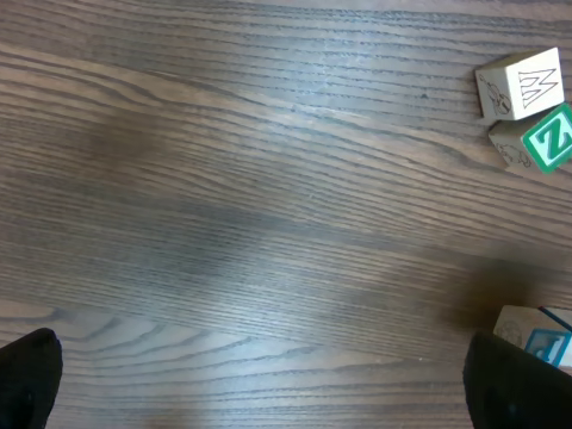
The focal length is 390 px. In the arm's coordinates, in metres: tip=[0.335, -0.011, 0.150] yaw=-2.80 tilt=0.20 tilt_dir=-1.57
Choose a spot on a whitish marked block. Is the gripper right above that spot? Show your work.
Whitish marked block: at (520, 82)
Going straight down, the gripper lands at: (239, 202)
Offset right in the image: about 0.150 m
Offset up in the image: about 0.074 m
Image right, in the arm's axes = (cos(yaw), sin(yaw)) = (cos(-2.80), sin(-2.80)) = (-0.942, -0.335)
Image up, in the arm's axes = (-sin(yaw), cos(yaw)) = (0.335, -0.942)
Move = offset right * image right + offset up * image up = 0.150 * (-0.942, -0.335) + 0.074 * (0.335, -0.942) = (-0.117, -0.120) m
Goal = tip + move = (0.335, -0.011) + (-0.117, -0.120) = (0.218, -0.131) m
Distance to move = sqrt((-0.117)^2 + (-0.120)^2) = 0.168 m
Lined up (within 0.02 m)? 0.168 >= 0.02, so no
